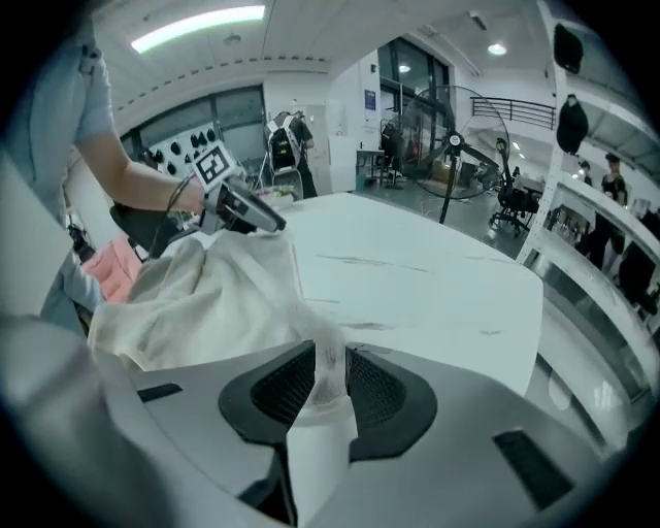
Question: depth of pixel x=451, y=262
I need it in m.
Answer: 0.218 m.

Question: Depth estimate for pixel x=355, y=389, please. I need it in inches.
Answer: That's 3.4 in.

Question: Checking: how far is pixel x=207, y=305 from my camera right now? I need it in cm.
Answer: I'd estimate 16.8 cm.

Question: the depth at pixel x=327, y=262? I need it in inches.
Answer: Roughly 9.4 in from the viewpoint.

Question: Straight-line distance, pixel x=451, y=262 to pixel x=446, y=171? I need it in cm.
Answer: About 567.2 cm.

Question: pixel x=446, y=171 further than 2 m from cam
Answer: Yes

